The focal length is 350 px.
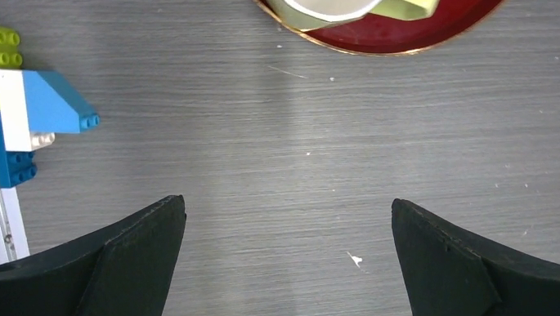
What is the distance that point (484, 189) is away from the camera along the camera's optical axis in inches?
14.23

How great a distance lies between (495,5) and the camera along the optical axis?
295 millimetres

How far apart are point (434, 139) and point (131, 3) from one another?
0.303 metres

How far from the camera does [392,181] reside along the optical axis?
35.2 centimetres

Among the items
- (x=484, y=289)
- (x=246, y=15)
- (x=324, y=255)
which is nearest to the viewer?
(x=484, y=289)

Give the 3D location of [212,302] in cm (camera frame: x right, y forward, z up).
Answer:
(-7.1, 37.0, -15.1)

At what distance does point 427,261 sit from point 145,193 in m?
0.287

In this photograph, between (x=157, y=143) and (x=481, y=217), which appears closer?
(x=157, y=143)

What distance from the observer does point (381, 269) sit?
375 mm

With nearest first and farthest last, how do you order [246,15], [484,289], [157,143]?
[484,289] < [246,15] < [157,143]

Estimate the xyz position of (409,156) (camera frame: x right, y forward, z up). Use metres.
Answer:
(0.130, 0.347, 0.002)

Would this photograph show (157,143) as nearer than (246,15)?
No

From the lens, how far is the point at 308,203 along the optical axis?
1.154ft

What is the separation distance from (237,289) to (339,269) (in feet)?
0.359

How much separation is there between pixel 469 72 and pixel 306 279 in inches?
10.41

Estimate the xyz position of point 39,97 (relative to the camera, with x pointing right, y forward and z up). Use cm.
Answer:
(-18.8, 28.1, 4.7)

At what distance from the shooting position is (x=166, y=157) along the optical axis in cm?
33.1

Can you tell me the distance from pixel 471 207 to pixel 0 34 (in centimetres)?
45.2

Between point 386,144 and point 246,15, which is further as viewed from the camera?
point 386,144

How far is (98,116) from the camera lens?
318 mm

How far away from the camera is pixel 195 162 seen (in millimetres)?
334

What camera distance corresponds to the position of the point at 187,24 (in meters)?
0.306

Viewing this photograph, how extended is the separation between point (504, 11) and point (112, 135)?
379mm
